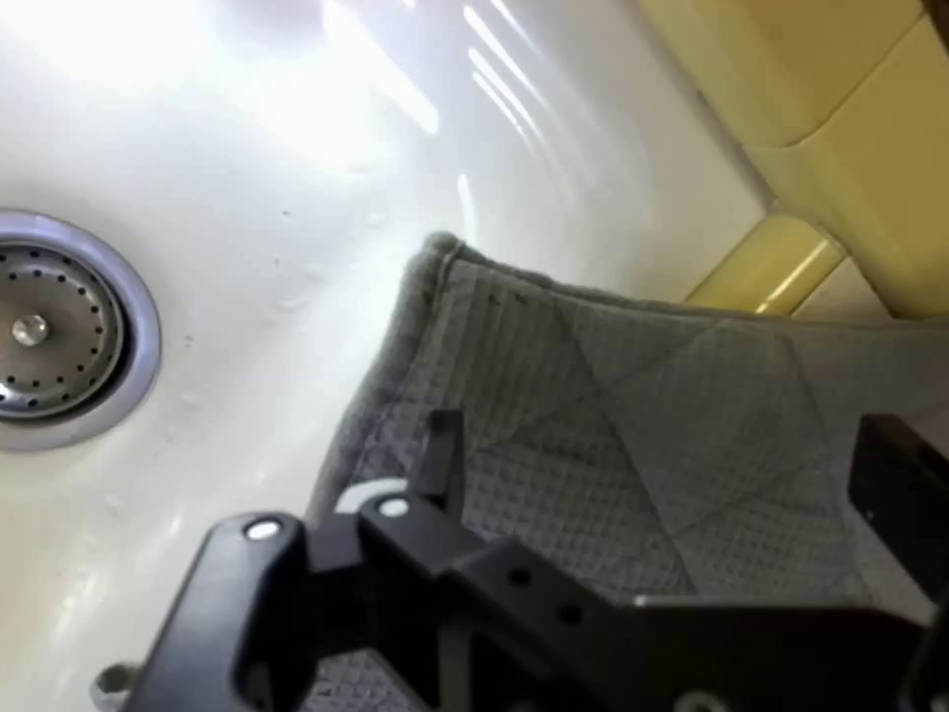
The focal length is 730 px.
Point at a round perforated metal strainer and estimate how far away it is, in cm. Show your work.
Location: (19, 312)
Edges: (17, 242), (17, 417)
Apparent size = 417 - 242 = 175 px
Real size ~ 8.2 cm
Depth = focal length * real size / apparent size = 730 * 8.2 / 175 = 34.2 cm
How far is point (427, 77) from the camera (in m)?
0.319
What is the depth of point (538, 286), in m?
0.172
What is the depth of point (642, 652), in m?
0.076
